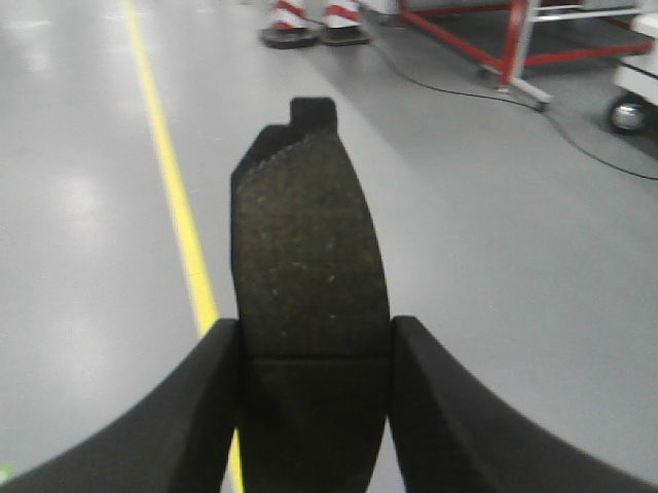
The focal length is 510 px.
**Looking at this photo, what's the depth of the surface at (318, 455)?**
12.0 centimeters

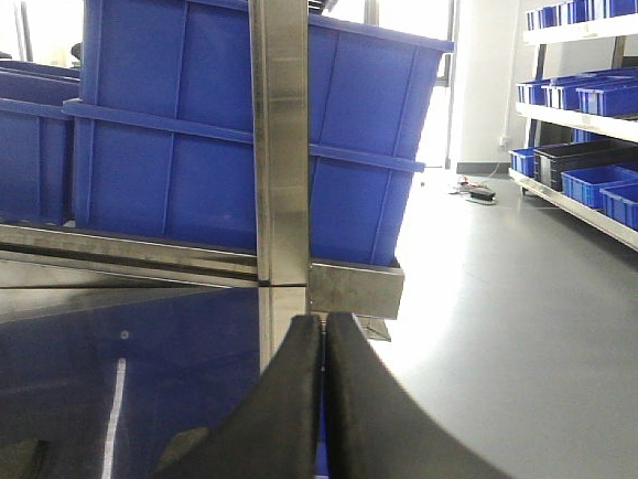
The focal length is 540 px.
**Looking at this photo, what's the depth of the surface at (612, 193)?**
326.2 centimeters

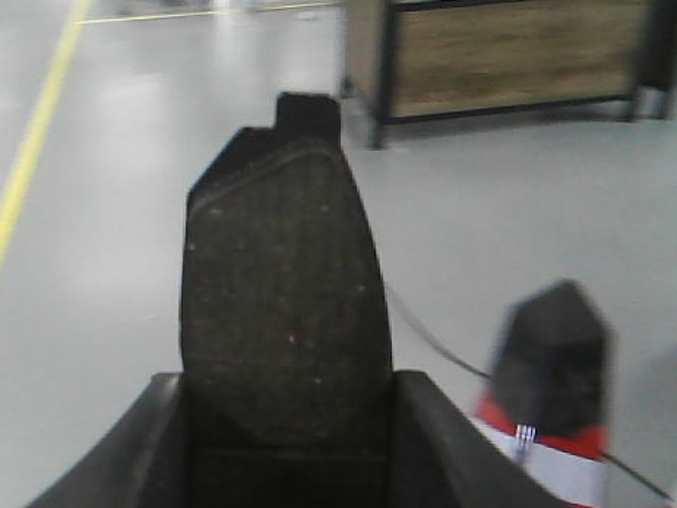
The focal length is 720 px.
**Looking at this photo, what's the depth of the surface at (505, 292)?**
204.2 centimeters

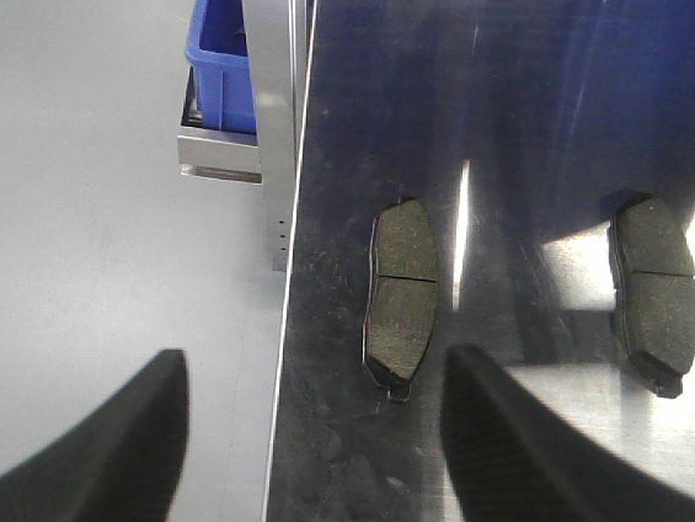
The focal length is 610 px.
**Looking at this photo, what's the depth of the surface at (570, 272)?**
33.3 centimeters

